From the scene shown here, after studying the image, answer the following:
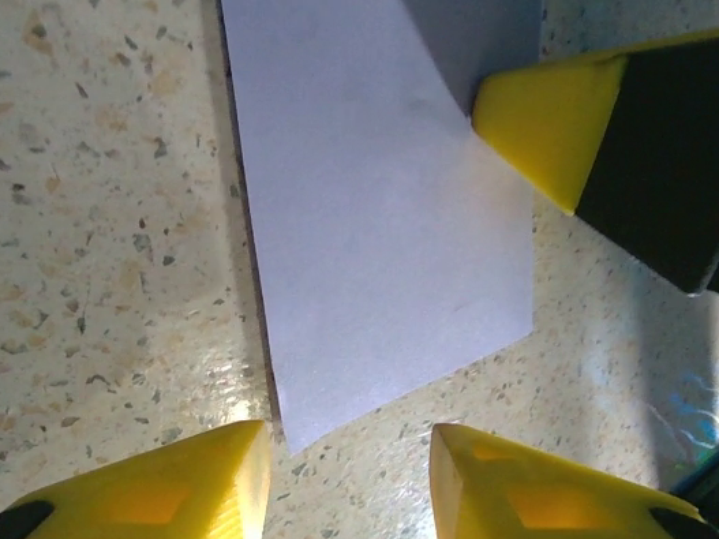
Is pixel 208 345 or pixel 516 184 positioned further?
pixel 516 184

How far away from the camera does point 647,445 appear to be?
281mm

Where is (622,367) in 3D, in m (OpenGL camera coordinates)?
(0.117, -0.044, -0.241)

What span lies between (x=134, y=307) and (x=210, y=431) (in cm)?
3.0

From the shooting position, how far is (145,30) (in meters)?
0.089

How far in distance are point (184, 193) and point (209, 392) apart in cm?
4.3

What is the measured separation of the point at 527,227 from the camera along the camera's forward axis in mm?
172

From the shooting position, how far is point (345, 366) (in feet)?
0.450

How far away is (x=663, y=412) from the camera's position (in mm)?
284

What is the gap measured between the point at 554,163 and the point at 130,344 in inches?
3.94

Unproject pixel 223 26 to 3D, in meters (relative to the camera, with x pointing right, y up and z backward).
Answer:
(-0.026, 0.046, -0.098)

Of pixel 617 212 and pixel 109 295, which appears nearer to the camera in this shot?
pixel 109 295

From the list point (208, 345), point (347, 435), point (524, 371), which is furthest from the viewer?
point (524, 371)

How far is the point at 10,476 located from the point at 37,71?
70 mm

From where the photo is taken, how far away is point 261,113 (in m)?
0.107

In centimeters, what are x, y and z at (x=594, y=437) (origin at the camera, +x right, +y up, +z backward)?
(10.3, -7.4, -23.8)

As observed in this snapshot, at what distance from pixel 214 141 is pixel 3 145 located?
0.036 meters

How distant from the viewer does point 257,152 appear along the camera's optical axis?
10.8 cm

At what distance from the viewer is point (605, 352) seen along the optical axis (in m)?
0.226

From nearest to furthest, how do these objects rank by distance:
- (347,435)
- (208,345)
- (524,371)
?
(208,345)
(347,435)
(524,371)

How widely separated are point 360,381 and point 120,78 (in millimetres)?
91

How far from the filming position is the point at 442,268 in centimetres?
15.2

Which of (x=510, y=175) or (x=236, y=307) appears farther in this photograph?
(x=510, y=175)
